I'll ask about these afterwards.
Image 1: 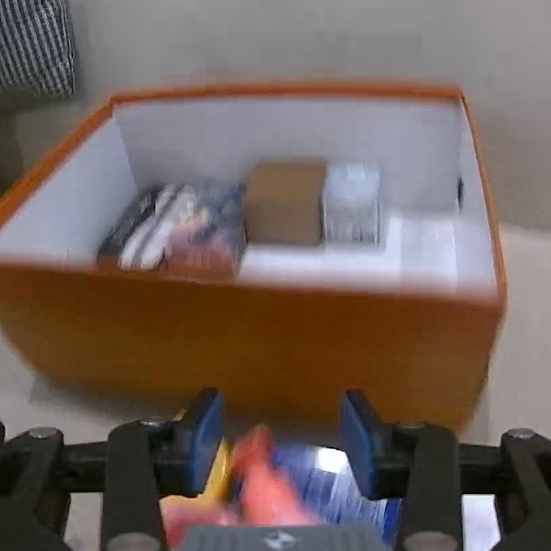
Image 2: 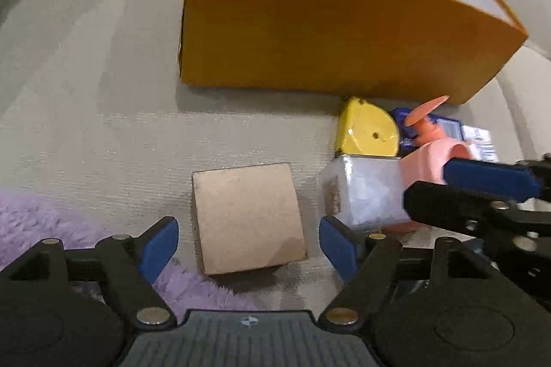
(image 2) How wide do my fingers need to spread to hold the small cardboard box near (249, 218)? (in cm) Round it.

6 cm

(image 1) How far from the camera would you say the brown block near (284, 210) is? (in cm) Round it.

38 cm

